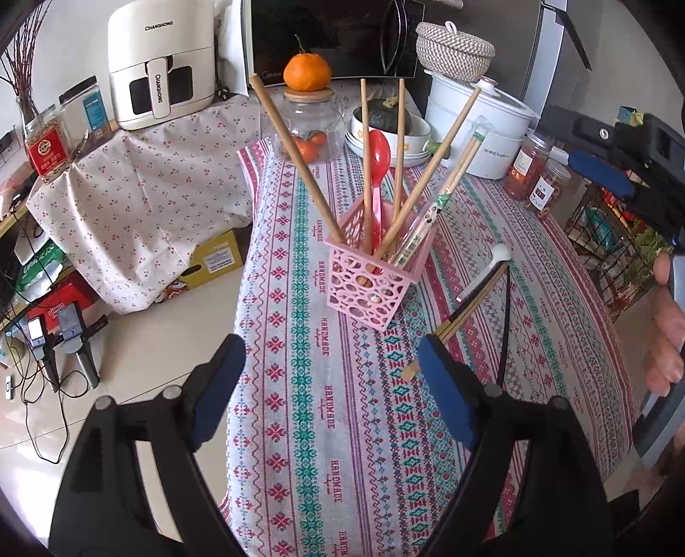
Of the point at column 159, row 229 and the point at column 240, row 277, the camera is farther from the point at column 240, row 277.
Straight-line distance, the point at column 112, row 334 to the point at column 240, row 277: 16.4 inches.
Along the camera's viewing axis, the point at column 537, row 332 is 10.0 inches out.
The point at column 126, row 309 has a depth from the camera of 20.6 inches.
